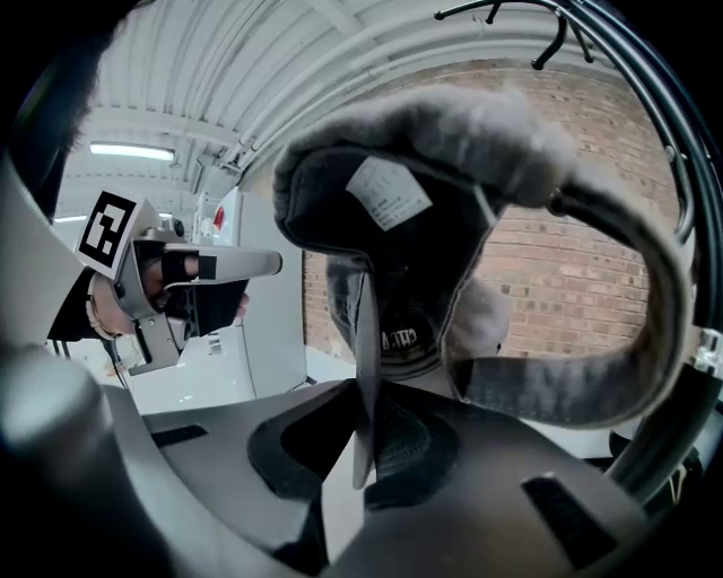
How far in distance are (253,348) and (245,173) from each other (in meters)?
2.627

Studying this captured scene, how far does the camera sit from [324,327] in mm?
1301

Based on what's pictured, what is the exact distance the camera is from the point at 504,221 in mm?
612

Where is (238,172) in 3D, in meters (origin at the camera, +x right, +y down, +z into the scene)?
(-1.762, -1.689, 1.805)

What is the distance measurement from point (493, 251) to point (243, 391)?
176.8 centimetres

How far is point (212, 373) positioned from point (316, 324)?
1.485 meters

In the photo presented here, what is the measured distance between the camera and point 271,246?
1048 mm

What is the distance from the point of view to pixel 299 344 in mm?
1353

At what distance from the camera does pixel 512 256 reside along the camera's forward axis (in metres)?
0.613

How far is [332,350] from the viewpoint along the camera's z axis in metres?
1.278

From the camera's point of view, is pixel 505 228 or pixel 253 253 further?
pixel 505 228

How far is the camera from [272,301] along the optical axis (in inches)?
43.48

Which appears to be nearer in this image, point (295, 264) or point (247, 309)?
point (247, 309)

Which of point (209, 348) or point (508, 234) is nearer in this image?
point (508, 234)

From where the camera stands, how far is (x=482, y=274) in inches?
27.39

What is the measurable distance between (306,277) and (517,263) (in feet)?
4.517

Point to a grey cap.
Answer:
[418, 227]

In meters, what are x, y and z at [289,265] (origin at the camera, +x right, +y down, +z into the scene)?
(-0.543, -0.185, 1.197)
